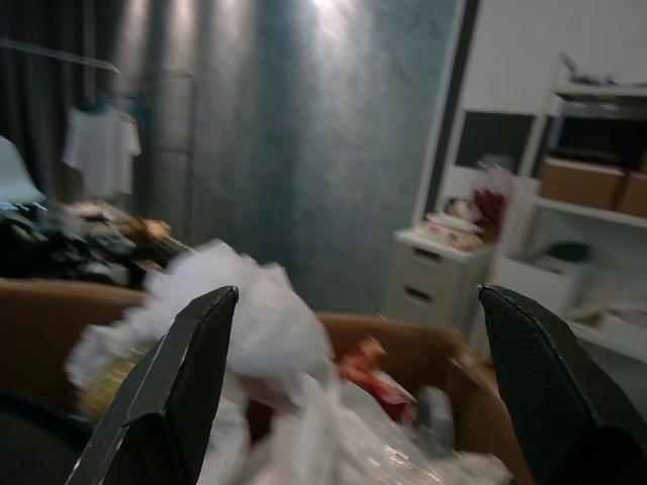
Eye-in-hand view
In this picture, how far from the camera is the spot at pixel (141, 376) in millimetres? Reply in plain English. That's 73 millimetres.
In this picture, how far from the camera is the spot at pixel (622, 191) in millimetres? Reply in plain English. That's 1127 millimetres.
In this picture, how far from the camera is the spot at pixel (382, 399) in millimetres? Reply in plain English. That's 343 millimetres.
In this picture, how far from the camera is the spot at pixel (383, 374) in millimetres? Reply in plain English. That's 373 millimetres.
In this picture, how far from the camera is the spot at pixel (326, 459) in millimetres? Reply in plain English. That's 220 millimetres.
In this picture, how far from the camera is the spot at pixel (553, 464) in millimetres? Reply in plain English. That's 76 millimetres.
